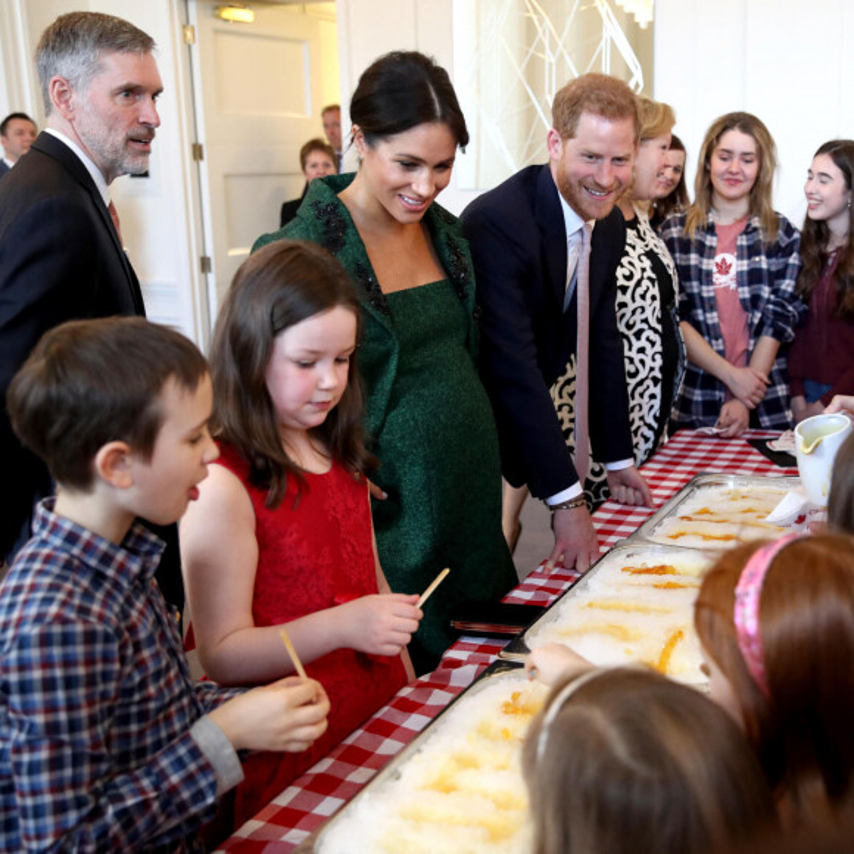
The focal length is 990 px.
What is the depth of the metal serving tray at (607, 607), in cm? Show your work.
Opposite edges: (524, 638), (697, 638)
Actual size ≈ 27.4 cm
Apparent size = 697 − 524 = 173 px
Depth = focal length × actual size ÷ apparent size = 990 × 27.4 ÷ 173 = 156.8 cm
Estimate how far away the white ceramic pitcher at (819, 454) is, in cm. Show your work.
Opposite edges: (840, 413), (810, 503)
Actual size ≈ 15.7 cm
Apparent size = √((840 − 810)² + (503 − 413)²) = 95 px
Depth = focal length × actual size ÷ apparent size = 990 × 15.7 ÷ 95 = 163.6 cm
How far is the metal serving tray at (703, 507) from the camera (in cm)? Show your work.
Opposite edges: (644, 523), (792, 528)
Actual size ≈ 30.3 cm
Apparent size = √((792 − 644)² + (528 − 523)²) = 148 px
Depth = focal length × actual size ÷ apparent size = 990 × 30.3 ÷ 148 = 202.7 cm
